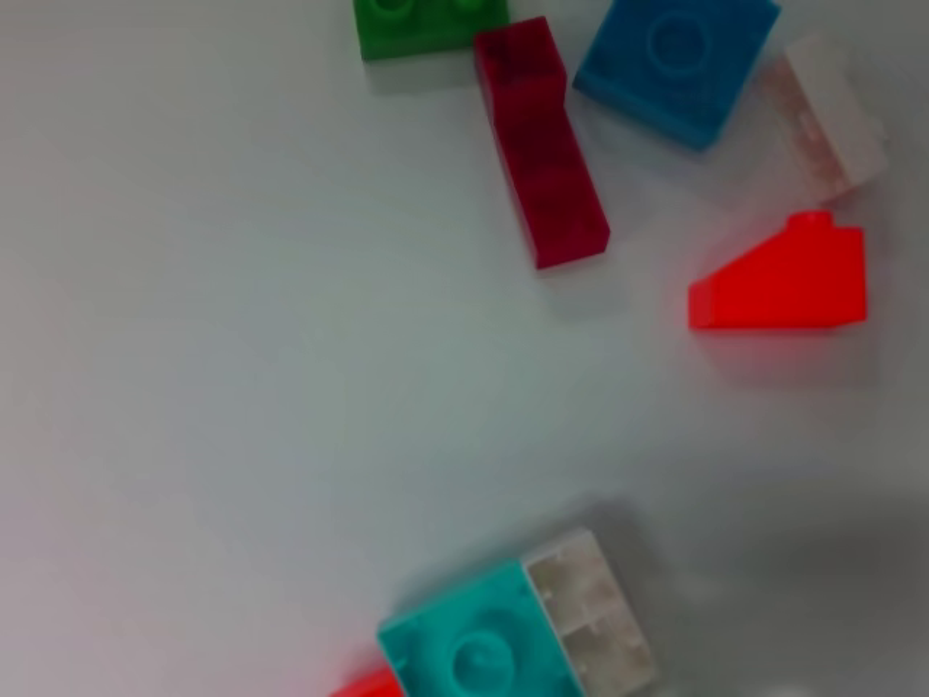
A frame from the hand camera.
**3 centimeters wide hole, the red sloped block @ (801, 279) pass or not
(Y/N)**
Y

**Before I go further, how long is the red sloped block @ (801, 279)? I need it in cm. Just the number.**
3.0

